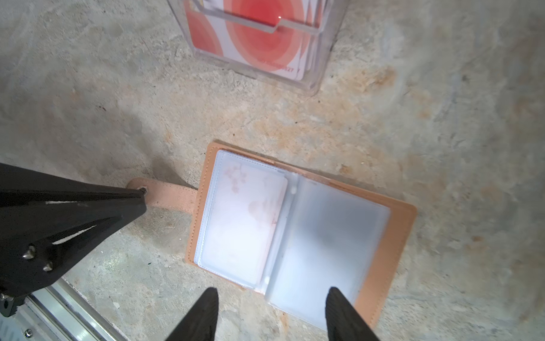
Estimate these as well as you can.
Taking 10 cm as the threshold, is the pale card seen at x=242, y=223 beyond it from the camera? Yes
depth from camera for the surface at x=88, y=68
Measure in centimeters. 20.5 cm
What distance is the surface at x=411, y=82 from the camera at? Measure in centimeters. 14.1 cm
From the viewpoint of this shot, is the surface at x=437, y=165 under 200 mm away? Yes
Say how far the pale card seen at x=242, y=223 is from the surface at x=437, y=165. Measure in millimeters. 145 mm
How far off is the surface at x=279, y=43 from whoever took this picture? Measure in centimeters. 13.1 cm
